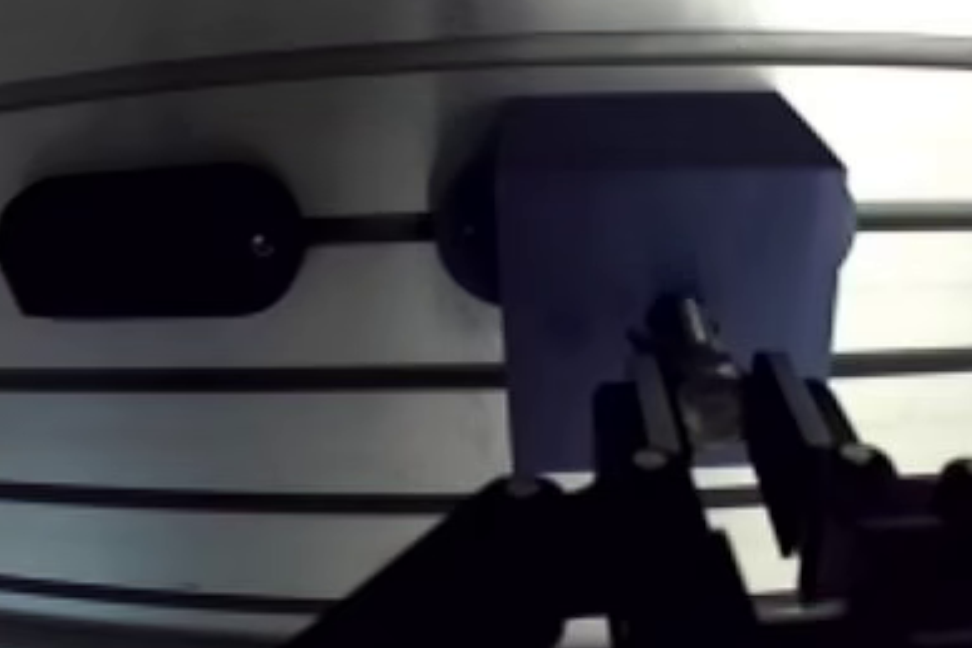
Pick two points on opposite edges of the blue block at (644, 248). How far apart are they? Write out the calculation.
Physical size ≈ 8.0 cm
Edges: (493, 303), (846, 177)
Size in pixels = sqrt((846 - 493)^2 + (303 - 177)^2) = 375 px
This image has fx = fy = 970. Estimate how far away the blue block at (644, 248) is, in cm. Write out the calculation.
Distance = focal length * physical size / size in pixels = 970 * 8.0 / 375 = 20.7 cm
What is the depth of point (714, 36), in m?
0.254
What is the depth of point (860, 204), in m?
0.276
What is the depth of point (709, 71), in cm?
25.6
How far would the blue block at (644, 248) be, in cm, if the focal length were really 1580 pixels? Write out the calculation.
Distance = focal length * physical size / size in pixels = 1580 * 8.0 / 375 = 33.7 cm
